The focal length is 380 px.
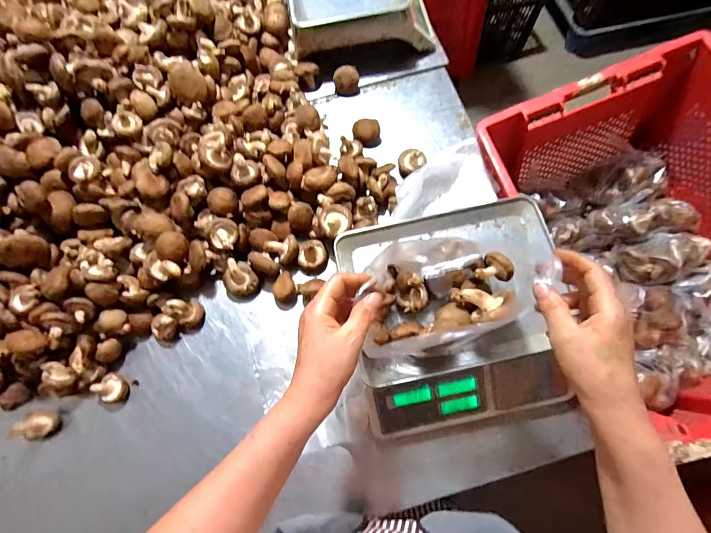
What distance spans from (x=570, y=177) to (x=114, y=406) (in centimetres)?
100.3

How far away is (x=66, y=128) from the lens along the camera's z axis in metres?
0.680

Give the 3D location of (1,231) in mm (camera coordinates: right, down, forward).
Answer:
(-563, -56, 609)

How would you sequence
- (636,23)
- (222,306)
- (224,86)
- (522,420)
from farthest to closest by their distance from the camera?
1. (636,23)
2. (224,86)
3. (222,306)
4. (522,420)

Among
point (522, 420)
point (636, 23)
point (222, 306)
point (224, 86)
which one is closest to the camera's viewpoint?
point (522, 420)

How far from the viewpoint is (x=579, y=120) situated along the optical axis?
0.721 m

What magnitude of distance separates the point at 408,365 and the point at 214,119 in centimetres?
55.1

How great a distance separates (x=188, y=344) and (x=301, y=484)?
0.980 feet

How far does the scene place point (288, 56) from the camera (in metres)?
0.826

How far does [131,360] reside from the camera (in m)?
0.659

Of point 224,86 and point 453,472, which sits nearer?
point 453,472

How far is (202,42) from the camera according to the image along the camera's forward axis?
71.5 centimetres

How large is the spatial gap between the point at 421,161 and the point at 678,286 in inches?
21.68

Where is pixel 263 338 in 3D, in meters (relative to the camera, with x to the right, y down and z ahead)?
(-0.157, 0.122, 0.651)

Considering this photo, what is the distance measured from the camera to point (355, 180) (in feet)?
2.284

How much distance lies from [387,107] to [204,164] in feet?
1.296

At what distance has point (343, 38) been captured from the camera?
77.8 centimetres

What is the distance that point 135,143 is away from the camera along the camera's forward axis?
673 millimetres

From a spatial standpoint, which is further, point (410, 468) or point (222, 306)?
point (222, 306)

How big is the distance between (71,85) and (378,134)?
20.90 inches

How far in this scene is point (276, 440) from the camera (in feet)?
1.077

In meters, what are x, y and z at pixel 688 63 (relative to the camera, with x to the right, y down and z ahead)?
(0.588, -0.359, 0.675)

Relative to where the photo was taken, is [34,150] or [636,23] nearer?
[34,150]
